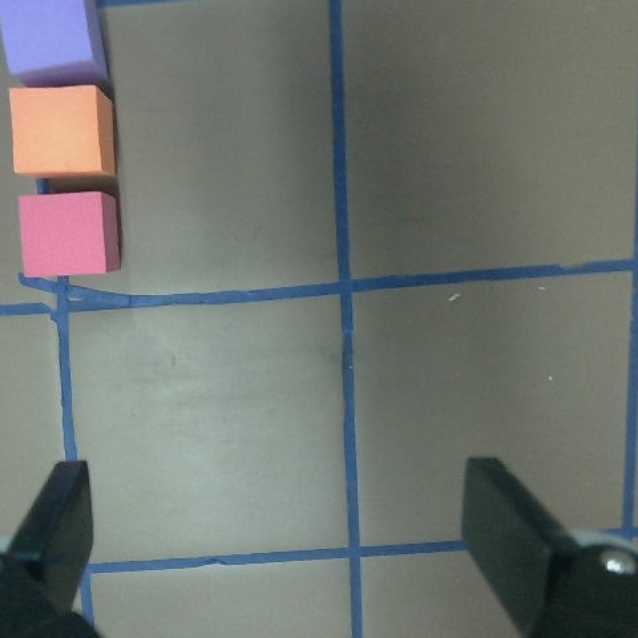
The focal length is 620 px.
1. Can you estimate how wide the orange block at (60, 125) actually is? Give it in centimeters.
about 6.6 centimeters
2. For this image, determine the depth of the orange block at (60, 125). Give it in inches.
about 16.6 inches
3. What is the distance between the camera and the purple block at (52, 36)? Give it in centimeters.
about 40.0 centimeters
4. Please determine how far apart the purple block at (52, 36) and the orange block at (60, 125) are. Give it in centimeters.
about 5.5 centimeters
